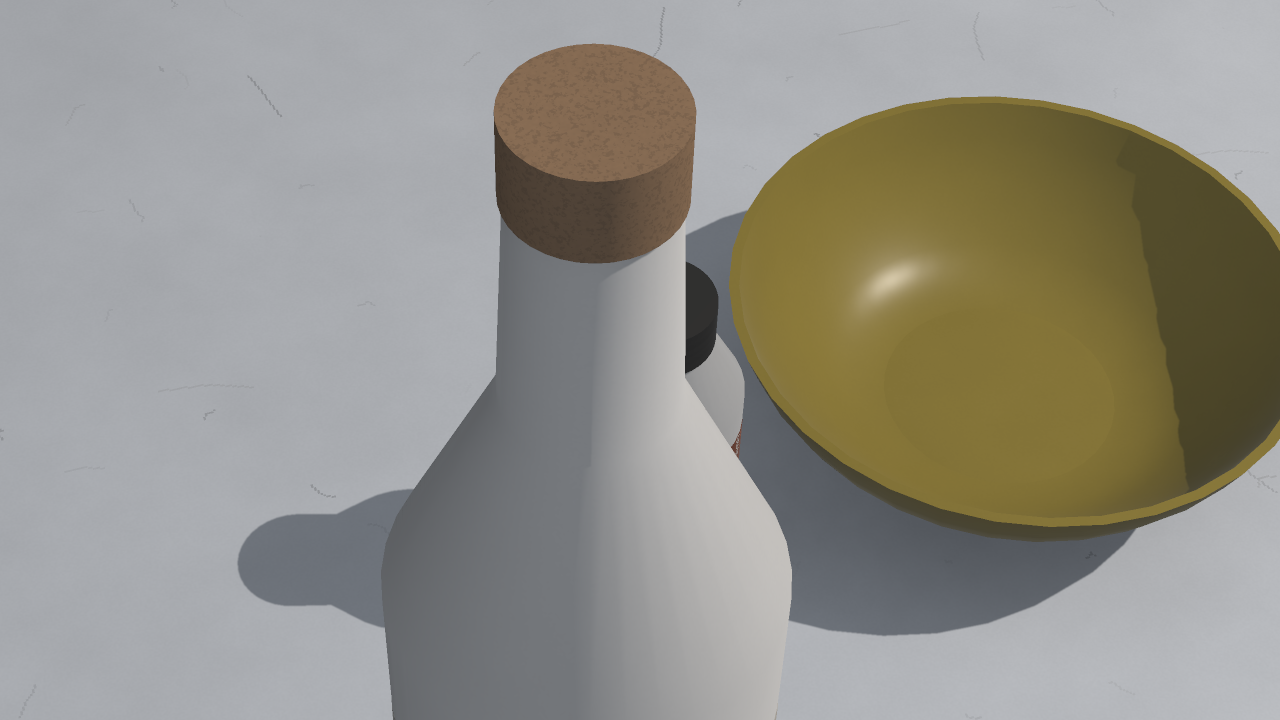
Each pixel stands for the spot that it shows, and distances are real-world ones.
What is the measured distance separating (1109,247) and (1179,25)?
0.447 feet

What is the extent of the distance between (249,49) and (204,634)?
0.243 m

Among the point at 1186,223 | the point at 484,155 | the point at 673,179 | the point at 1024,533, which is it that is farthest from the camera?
the point at 484,155

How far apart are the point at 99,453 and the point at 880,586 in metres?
0.231

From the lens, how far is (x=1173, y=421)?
2.265 ft

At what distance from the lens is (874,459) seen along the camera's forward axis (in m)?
0.679

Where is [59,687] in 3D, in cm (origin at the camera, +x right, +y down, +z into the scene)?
(-15.7, 8.9, 63.0)

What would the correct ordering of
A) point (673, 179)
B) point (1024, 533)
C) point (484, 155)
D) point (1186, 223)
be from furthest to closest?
point (484, 155) → point (1186, 223) → point (1024, 533) → point (673, 179)

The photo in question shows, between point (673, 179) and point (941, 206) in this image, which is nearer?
point (673, 179)

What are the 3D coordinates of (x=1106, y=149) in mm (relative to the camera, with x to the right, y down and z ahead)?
(145, -65, 722)

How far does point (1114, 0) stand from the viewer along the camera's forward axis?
0.832 meters

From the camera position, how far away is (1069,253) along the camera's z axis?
0.730 metres

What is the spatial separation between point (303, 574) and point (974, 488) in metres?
0.195

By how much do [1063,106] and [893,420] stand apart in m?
0.115

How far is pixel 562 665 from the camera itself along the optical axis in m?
0.399

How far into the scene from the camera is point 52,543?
661 millimetres

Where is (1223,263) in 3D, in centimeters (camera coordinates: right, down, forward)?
(17.6, -2.9, 70.3)

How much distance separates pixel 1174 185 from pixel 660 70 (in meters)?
0.397

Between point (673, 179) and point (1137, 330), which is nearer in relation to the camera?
point (673, 179)

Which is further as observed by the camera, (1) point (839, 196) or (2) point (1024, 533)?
(1) point (839, 196)

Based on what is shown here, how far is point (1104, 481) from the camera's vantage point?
68.0 centimetres

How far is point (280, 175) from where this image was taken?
76.2cm

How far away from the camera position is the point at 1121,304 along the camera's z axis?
72.1cm
